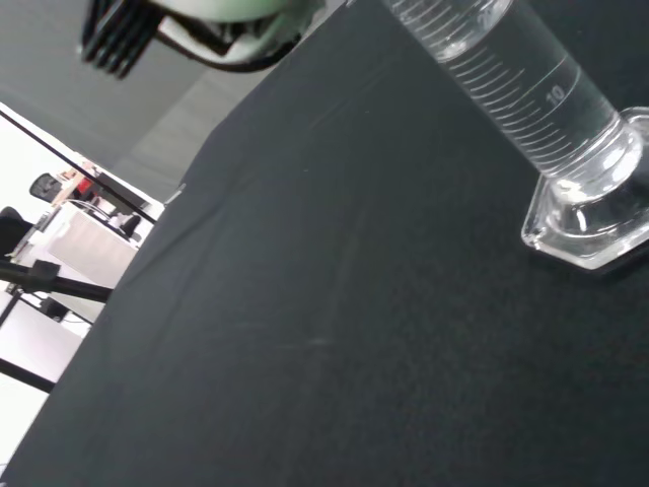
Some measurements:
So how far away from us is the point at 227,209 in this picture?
about 0.57 m
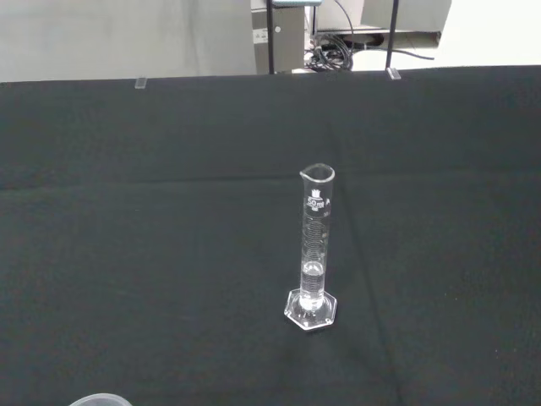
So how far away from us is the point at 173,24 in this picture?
about 1.72 m
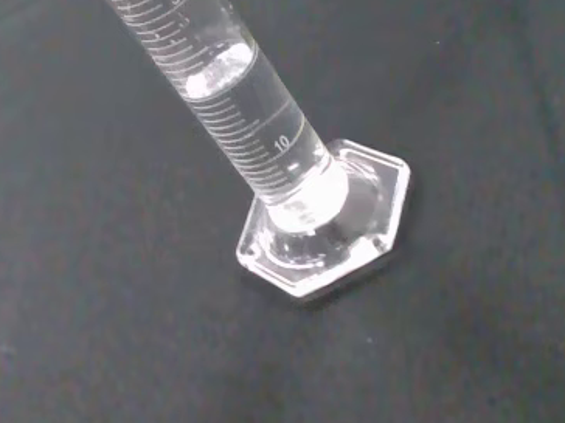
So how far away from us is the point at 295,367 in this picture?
about 0.28 m
